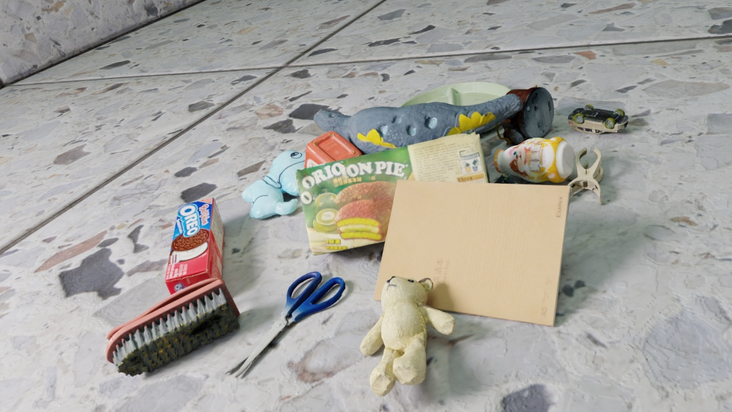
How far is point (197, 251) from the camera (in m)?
0.797
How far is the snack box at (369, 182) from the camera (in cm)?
77.1
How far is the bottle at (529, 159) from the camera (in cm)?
83.8
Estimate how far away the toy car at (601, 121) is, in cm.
92.8
